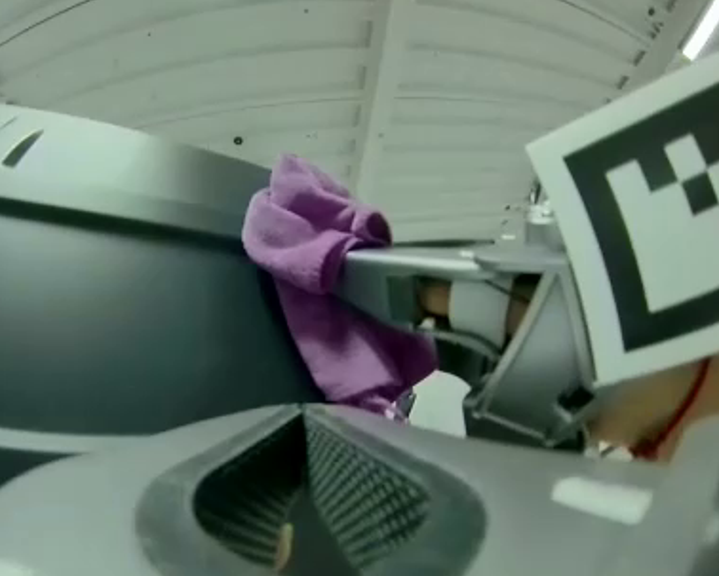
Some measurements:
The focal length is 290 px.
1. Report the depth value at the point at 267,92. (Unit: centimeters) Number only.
121.4
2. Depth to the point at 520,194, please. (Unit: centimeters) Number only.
272.9
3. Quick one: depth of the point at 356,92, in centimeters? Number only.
135.7
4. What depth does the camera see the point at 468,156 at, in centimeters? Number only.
206.7
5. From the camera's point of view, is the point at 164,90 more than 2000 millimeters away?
Nope
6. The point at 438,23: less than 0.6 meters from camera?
Nope
